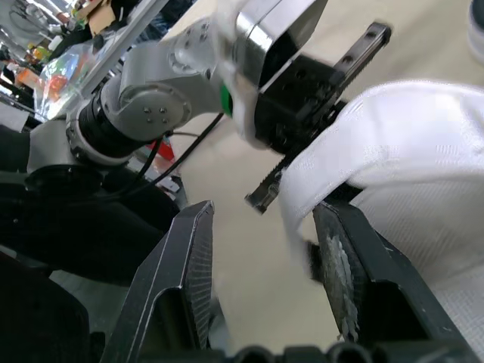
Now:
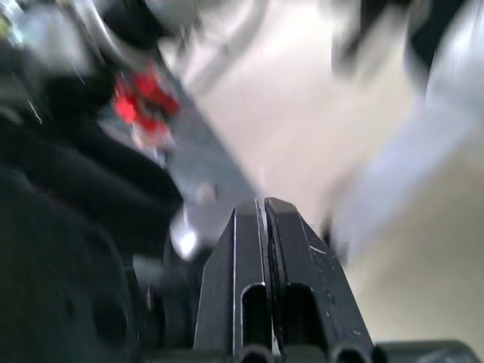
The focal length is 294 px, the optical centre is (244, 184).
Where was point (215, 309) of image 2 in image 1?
on the gripper
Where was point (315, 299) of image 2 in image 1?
on the gripper
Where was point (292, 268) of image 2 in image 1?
on the gripper
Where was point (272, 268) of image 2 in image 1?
on the gripper
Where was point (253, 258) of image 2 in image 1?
on the gripper
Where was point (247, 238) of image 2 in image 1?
on the gripper
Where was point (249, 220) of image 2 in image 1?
on the gripper
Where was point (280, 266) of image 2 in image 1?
on the gripper
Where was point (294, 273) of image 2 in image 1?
on the gripper
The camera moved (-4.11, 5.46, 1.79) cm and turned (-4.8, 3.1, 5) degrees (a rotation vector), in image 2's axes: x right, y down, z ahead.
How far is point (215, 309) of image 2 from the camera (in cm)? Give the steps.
Same point in image 1: it moves with the camera, so can't triangulate
Depth ≈ 5.8 cm
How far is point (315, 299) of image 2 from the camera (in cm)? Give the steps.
Same point in image 1: it moves with the camera, so can't triangulate
Depth ≈ 5.8 cm
